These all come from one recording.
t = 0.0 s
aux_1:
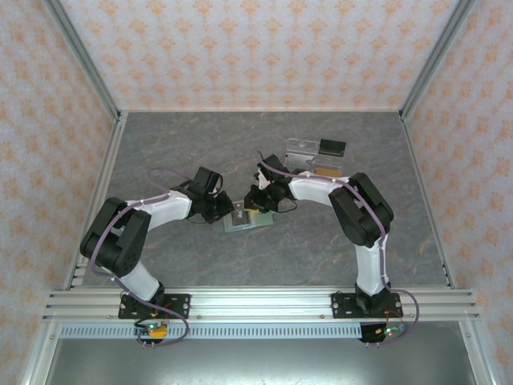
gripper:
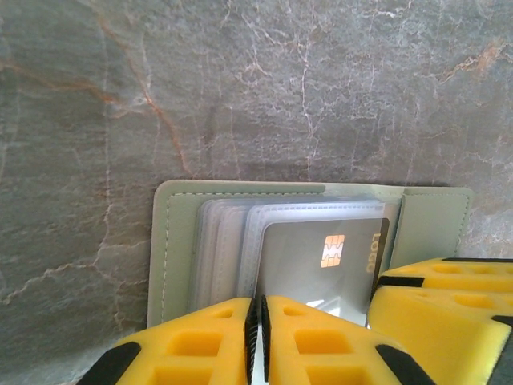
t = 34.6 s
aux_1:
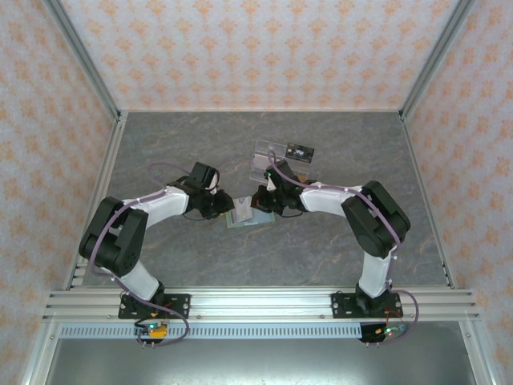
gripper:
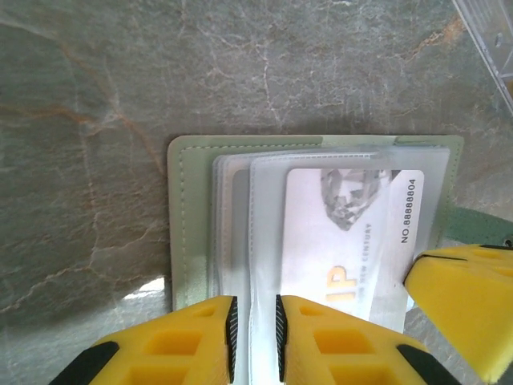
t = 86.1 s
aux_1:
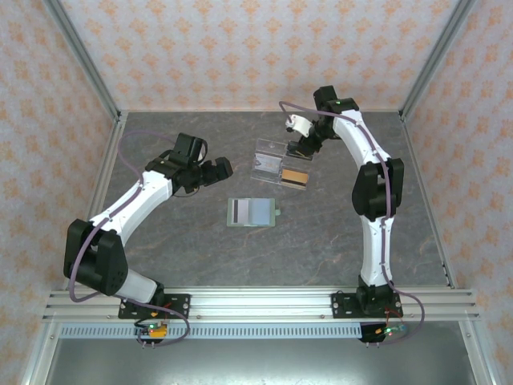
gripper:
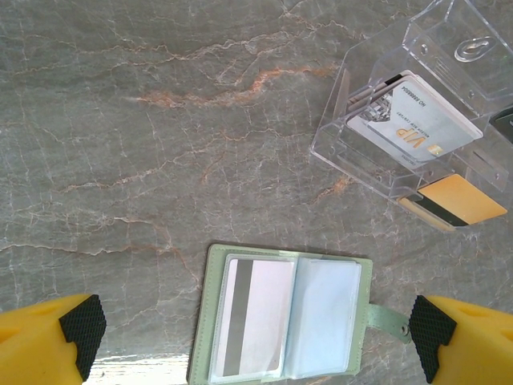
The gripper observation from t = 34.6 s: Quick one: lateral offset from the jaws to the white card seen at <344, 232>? Right by 3.4 centimeters
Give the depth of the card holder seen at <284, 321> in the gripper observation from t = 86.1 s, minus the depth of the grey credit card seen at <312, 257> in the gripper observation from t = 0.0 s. 14.5 centimeters
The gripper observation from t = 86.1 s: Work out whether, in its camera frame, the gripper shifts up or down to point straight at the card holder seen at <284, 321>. Down
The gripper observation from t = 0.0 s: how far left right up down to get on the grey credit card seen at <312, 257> Right by 1.9 centimeters / up by 0.7 centimeters
